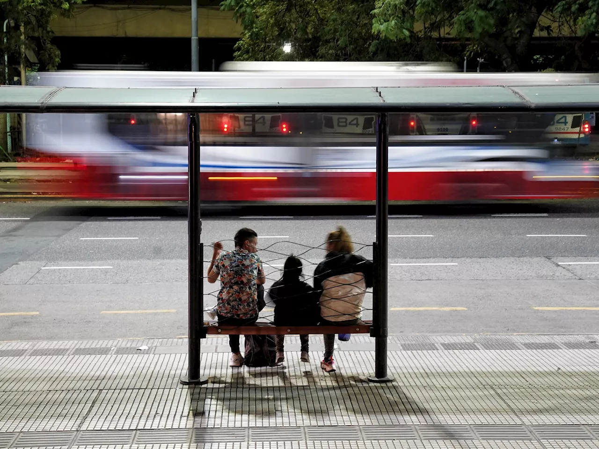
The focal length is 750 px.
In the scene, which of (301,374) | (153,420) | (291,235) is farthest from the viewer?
(291,235)

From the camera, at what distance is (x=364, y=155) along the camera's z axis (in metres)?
15.4

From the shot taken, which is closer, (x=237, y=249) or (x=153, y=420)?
(x=153, y=420)

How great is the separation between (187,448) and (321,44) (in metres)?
21.9

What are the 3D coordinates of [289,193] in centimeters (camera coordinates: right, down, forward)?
(-21, -65, 1555)

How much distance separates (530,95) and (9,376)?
484 centimetres

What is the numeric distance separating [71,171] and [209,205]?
3.05 metres

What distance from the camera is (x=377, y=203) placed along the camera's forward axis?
603cm

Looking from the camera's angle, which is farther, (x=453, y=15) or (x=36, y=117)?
(x=453, y=15)

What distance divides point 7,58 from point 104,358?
67.2 feet

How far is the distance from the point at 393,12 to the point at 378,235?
14086 millimetres

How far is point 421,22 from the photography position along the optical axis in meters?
31.4

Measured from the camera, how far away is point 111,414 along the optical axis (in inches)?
208

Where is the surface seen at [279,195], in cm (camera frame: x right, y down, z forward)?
(-41, -61, 1555)

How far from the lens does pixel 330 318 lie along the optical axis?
20.7ft

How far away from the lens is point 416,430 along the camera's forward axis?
4.99 meters

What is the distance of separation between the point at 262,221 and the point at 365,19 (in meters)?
9.70

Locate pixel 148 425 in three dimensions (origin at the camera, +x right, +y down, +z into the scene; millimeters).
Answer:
(-1024, 1363, 5066)

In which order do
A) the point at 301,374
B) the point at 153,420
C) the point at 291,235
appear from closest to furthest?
1. the point at 153,420
2. the point at 301,374
3. the point at 291,235

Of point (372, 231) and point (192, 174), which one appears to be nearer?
point (192, 174)

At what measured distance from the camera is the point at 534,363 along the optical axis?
265 inches

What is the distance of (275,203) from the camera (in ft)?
51.4

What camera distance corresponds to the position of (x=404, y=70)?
15805mm
